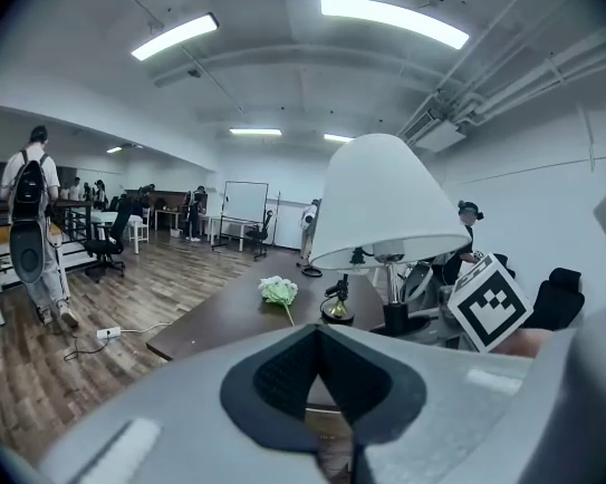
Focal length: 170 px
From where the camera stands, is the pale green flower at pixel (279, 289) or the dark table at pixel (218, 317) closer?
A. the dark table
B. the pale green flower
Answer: A
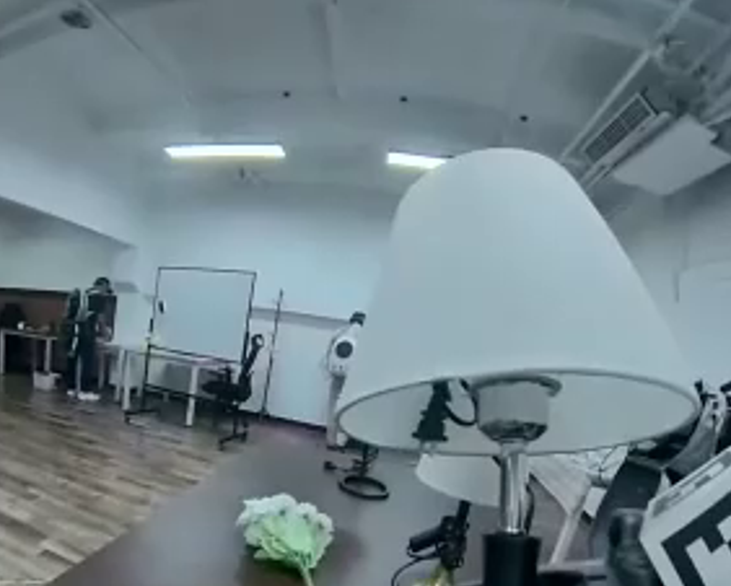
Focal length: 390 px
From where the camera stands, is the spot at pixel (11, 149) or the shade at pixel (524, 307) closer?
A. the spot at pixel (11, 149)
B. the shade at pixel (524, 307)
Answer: B
